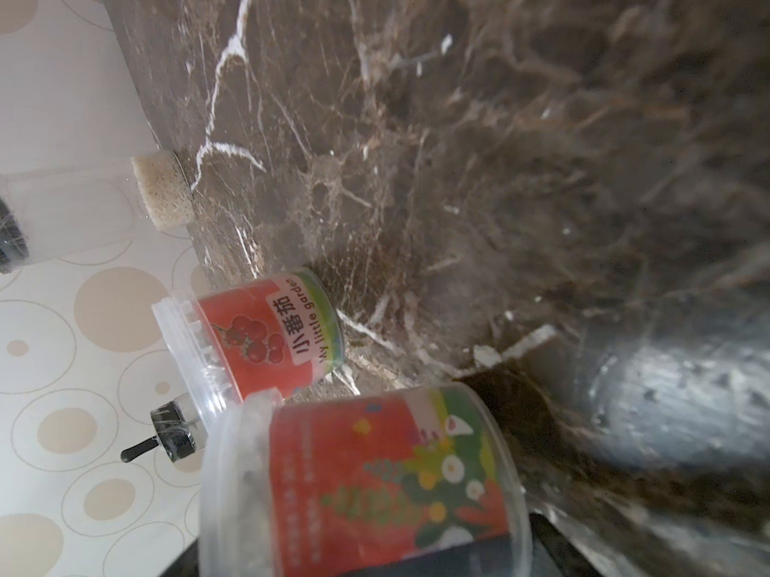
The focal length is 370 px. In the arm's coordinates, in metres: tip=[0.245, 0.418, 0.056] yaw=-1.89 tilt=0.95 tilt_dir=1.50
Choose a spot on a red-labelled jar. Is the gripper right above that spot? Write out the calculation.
Red-labelled jar: pixel (367, 510)
Going straight down, the gripper lands at: (491, 445)
Gap right in the image ≈ 0.004 m
Gap up in the image ≈ 0.026 m, ignoring height (the point only appears below the landing spot because of the viewpoint)
Image right, in the arm's axes = (cos(yaw), sin(yaw)) = (cos(-1.89), sin(-1.89)) = (-0.314, -0.949)
Image up, in the arm's axes = (-sin(yaw), cos(yaw)) = (0.949, -0.314)
Move = gap right · image right + gap up · image up = 0.004 · (-0.314, -0.949) + 0.026 · (0.949, -0.314) = (0.023, -0.012) m
New position = tip + move = (0.245, 0.418) + (0.023, -0.012) = (0.268, 0.406) m
Distance to move = √(0.023² + (-0.012)²) = 0.026 m
Lined up (within 0.02 m)? 0.026 ≥ 0.02, so no
